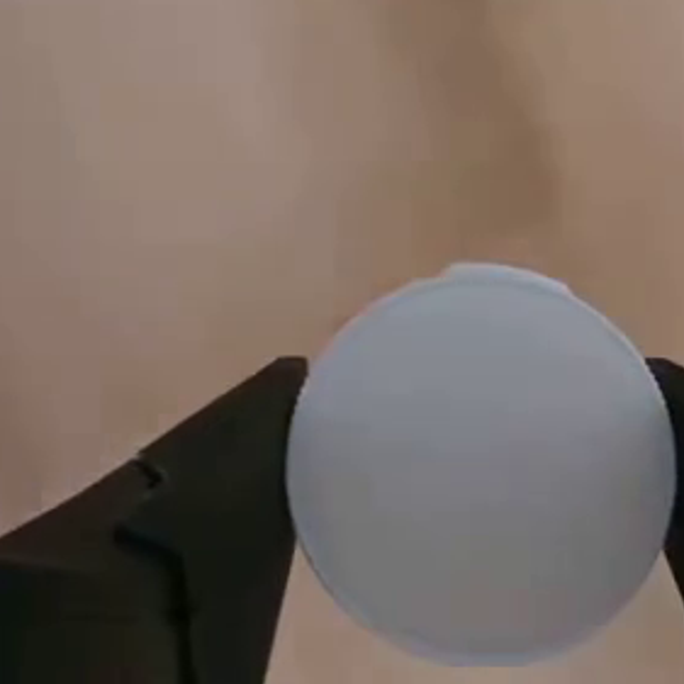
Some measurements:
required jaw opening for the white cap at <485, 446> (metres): 0.045
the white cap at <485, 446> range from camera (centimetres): 9.0
